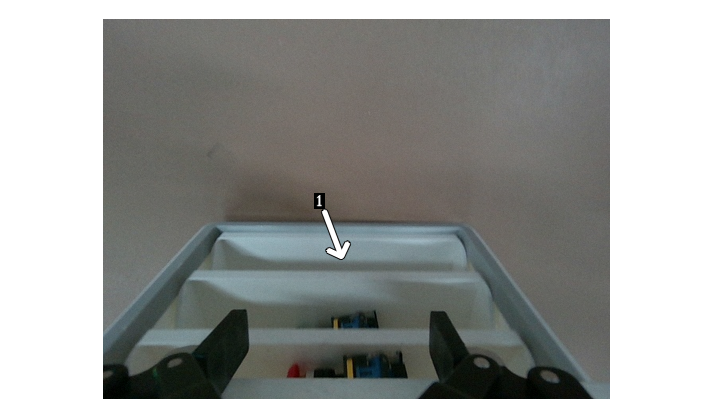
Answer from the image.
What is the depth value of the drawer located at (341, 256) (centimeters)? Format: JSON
{"estimate_cm": 32.4}
